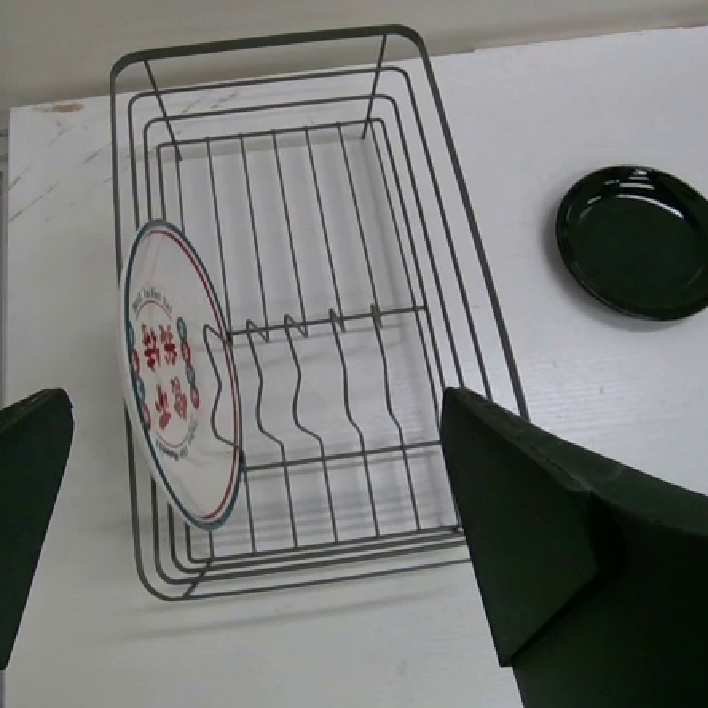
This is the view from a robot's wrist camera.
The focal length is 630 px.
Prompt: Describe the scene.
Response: A dark wire dish rack sits on a white surface, with a white plate bearing red and blue markings standing in its left side. A small, glossy dark plate lies on the surface to the right of the rack. Two dark gripper fingers reach in from the left and right edges.

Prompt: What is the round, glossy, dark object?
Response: A small dark plate.

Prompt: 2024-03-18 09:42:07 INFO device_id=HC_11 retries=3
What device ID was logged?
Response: The logged device ID is HC_11.

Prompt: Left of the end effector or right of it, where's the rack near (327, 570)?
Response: Right.

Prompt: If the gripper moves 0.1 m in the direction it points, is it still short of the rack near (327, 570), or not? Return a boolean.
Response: False

